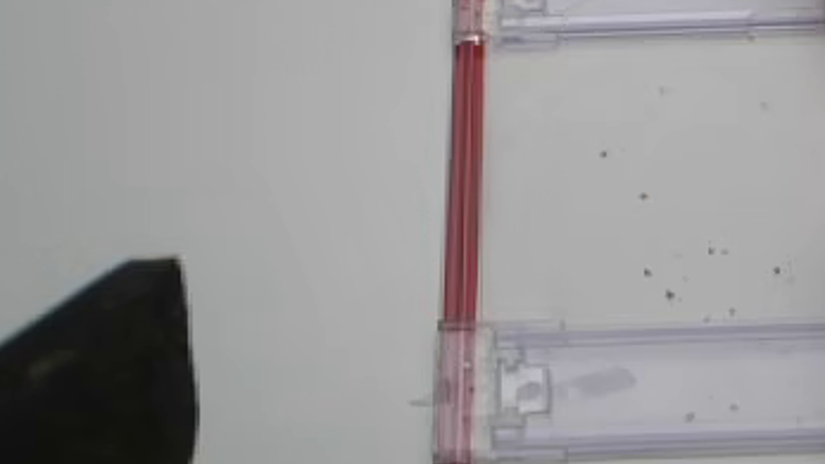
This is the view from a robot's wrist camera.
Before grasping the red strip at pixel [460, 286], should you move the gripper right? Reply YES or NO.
NO
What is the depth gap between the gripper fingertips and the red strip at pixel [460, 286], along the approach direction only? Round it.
Looks like 17 cm.
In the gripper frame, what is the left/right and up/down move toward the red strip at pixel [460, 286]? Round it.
It's 3 cm to the left and 10 cm down in the gripper's frame.
